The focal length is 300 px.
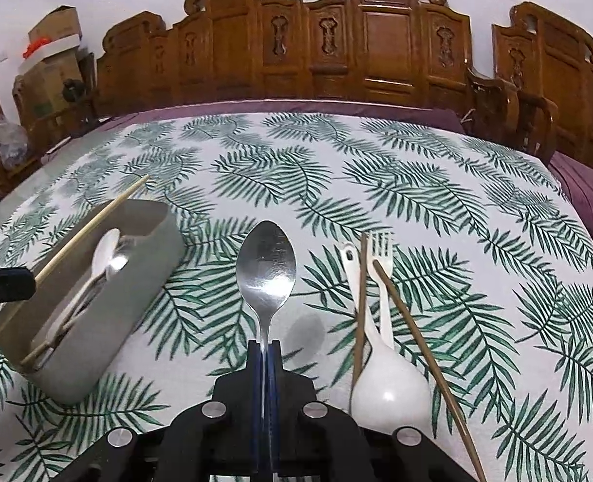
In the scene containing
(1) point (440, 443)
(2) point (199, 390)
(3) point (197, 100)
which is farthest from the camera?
(3) point (197, 100)

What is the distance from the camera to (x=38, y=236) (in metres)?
0.365

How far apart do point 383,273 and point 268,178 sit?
0.218 m

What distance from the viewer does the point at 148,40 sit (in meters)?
1.286

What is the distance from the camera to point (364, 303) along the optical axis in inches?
9.12

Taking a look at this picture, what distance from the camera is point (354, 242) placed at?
0.972ft

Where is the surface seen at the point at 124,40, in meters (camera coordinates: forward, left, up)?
(1.316, 0.989, 1.287)

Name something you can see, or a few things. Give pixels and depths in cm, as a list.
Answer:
- steel spoon (266,270): 14.1 cm

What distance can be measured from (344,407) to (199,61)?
1.602 metres

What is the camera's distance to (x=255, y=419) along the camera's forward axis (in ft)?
0.239

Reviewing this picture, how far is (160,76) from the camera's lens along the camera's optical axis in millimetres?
1377

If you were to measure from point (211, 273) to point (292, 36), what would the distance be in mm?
1264

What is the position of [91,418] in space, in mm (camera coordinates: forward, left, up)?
(158, 154, -132)

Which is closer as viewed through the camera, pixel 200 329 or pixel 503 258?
pixel 200 329

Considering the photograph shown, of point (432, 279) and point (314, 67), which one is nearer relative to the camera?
point (432, 279)

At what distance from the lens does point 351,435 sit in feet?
0.213

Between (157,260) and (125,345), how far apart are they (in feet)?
0.267

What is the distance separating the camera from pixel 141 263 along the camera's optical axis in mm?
229
